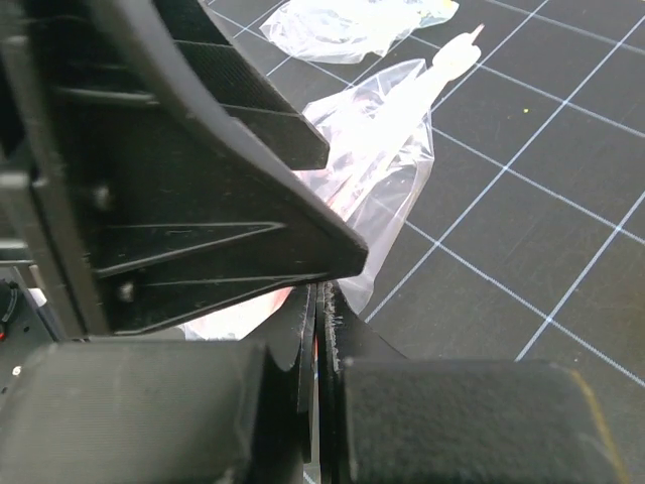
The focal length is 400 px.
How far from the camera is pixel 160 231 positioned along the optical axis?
0.10 meters

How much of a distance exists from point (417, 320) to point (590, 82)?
32.3 centimetres

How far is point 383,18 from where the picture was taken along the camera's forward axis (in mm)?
486

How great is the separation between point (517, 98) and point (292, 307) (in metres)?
0.42

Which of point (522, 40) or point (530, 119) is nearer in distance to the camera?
point (530, 119)

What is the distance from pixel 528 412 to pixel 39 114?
0.252ft

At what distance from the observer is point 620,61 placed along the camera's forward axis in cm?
42.2

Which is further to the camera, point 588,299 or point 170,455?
point 588,299

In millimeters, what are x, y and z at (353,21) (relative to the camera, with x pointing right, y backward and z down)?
(38, -503, -282)

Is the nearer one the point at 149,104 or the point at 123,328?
the point at 149,104

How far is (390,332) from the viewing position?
332 millimetres

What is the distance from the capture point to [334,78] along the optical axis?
0.48 metres

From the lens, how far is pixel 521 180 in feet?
1.24

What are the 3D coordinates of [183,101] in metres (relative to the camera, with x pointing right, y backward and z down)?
(-0.026, -0.072, -0.026)

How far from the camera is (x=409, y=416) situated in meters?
0.03

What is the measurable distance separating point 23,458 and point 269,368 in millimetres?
21

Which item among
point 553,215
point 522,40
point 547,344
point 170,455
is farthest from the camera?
point 522,40

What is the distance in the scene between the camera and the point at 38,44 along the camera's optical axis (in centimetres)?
5.9

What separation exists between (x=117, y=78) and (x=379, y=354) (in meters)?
0.07

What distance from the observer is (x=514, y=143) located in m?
0.40

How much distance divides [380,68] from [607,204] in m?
0.29

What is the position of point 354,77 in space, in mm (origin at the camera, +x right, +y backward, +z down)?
(37, -480, -201)

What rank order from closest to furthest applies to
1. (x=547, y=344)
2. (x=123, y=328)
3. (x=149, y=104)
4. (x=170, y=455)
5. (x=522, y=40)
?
(x=170, y=455) < (x=149, y=104) < (x=123, y=328) < (x=547, y=344) < (x=522, y=40)
